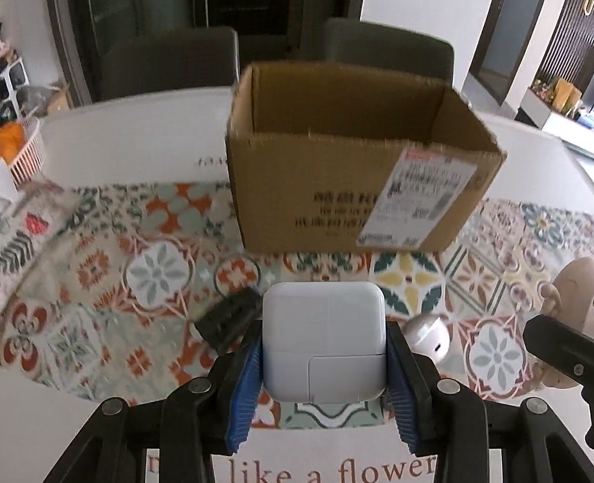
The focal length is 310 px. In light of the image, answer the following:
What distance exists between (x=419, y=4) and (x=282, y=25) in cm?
220.7

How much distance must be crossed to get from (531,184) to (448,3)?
1.134 metres

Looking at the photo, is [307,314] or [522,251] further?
[522,251]

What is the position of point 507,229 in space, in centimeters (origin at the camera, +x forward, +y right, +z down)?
(37.2, 30.6, -2.1)

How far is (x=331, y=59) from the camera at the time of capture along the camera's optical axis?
68.4cm

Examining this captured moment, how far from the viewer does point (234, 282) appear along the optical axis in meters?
0.315

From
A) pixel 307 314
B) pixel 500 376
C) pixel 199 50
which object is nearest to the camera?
pixel 307 314

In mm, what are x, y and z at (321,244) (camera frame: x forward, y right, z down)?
(320, 25, 3)

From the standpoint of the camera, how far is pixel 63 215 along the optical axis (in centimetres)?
34.1

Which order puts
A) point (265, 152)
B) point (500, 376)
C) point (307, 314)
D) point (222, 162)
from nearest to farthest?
1. point (307, 314)
2. point (265, 152)
3. point (500, 376)
4. point (222, 162)

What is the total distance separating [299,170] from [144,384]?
0.242 metres

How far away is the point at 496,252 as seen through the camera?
34.6 centimetres

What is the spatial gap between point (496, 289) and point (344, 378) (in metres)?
0.314

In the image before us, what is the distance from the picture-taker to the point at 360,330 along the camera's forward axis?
0.329ft

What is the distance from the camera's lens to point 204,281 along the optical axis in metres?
0.313

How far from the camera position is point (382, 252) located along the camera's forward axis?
0.338m

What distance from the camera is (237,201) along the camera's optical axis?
265 millimetres

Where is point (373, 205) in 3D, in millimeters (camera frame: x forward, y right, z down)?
(267, 68, -33)

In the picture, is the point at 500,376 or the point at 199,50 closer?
the point at 500,376

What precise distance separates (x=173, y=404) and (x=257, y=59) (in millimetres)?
2807

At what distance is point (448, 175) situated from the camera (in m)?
0.234

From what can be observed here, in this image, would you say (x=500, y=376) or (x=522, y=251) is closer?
(x=500, y=376)

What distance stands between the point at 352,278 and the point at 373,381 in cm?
22.8
